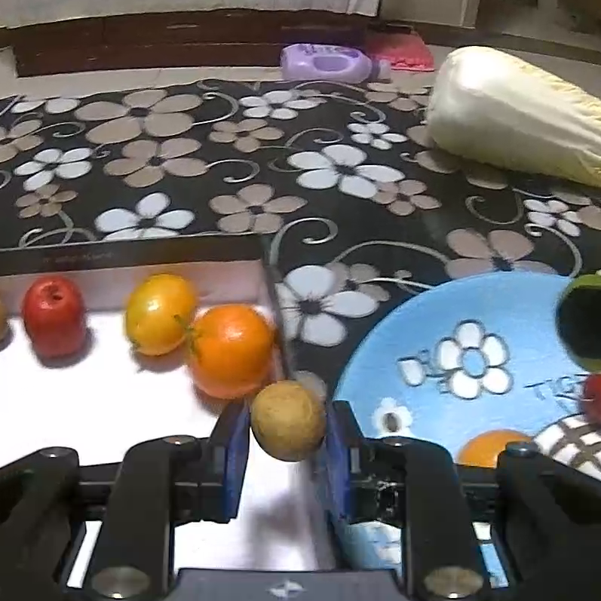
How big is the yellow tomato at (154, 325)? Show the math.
Real size ≈ 3.7 cm
Edges: (145, 354), (171, 275)
Size in the image = √((171 − 145)² + (354 − 275)²) = 83 px
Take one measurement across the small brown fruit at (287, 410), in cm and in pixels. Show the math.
Real size ≈ 2.2 cm
Edges: (287, 381), (287, 461)
Size in the image = 461 − 381 = 80 px
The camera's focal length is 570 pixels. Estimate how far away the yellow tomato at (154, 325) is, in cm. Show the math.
Depth = focal length × real size ÷ size in the image = 570 × 3.7 ÷ 83 = 25.4 cm
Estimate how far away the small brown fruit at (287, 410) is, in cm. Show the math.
Depth = focal length × real size ÷ size in the image = 570 × 2.2 ÷ 80 = 15.7 cm
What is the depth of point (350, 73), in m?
1.543
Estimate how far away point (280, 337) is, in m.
0.227
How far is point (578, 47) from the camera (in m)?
2.366
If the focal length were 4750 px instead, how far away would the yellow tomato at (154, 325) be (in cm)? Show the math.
Depth = focal length × real size ÷ size in the image = 4750 × 3.7 ÷ 83 = 211.7 cm
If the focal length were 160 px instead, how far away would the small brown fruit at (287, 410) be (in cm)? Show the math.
Depth = focal length × real size ÷ size in the image = 160 × 2.2 ÷ 80 = 4.4 cm
